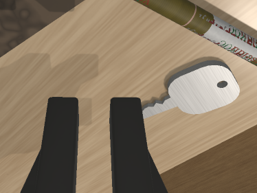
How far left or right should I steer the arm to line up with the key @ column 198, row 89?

From here, 1.7 inches right.

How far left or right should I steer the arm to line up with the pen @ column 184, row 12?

From here, 1.1 inches right.

